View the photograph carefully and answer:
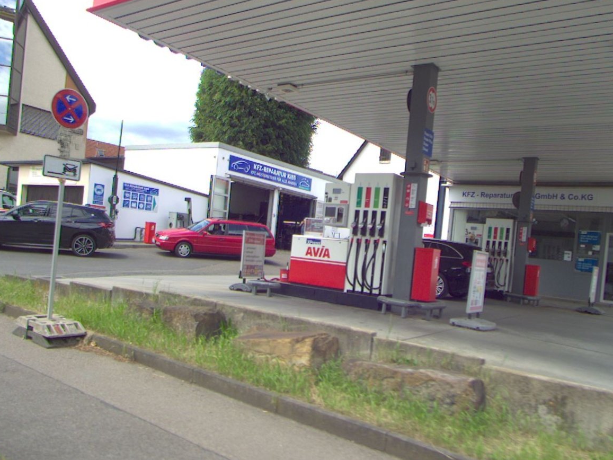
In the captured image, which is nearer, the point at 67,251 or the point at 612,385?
the point at 612,385

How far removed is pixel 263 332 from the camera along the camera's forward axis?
5.14 metres

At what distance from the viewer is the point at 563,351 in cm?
656

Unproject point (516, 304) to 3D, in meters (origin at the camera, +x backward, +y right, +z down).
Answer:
(-13.55, 5.55, 1.90)

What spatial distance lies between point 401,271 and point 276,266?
12.2m

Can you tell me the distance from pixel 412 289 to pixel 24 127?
27105 mm

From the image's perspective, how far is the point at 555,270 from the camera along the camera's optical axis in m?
17.2

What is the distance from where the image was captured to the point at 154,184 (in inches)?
868

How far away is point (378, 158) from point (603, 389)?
99.3 ft

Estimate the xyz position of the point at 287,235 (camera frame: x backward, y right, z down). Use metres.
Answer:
(-36.97, -1.32, 0.40)

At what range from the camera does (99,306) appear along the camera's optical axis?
690 centimetres

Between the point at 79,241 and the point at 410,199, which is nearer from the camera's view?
the point at 410,199

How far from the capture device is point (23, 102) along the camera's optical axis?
28.4m

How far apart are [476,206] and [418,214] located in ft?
37.8

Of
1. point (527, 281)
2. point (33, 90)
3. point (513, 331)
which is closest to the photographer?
point (513, 331)

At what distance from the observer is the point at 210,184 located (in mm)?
24819

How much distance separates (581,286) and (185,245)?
13.4 meters

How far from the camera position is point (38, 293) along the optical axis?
7767 millimetres

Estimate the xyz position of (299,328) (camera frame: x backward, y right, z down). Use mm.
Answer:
(-5149, -71, 948)

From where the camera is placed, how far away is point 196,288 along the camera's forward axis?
409 inches

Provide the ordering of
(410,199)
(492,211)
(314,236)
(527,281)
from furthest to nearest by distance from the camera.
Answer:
(492,211) → (527,281) → (314,236) → (410,199)

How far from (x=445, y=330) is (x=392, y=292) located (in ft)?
5.34

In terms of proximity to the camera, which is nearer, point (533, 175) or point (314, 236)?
point (314, 236)
